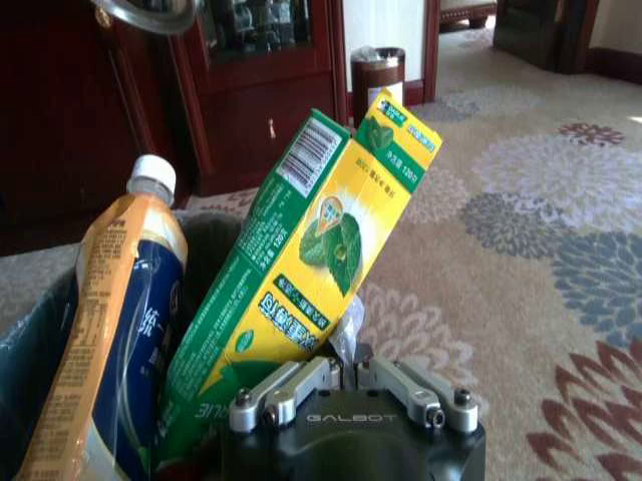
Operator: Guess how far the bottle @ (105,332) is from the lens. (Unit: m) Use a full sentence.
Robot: Looking through the camera, the bottle @ (105,332) is about 0.163 meters away.
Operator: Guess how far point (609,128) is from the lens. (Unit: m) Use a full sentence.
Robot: Looking through the camera, point (609,128) is about 1.231 meters away.
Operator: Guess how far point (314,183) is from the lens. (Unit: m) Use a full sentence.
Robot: Looking through the camera, point (314,183) is about 0.171 meters away.
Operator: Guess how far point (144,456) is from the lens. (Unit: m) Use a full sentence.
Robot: Looking through the camera, point (144,456) is about 0.165 meters away.
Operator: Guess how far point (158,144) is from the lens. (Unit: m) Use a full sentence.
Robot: Looking through the camera, point (158,144) is about 1.038 meters away.
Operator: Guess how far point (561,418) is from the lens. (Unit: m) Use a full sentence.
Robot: Looking through the camera, point (561,418) is about 0.520 meters away.
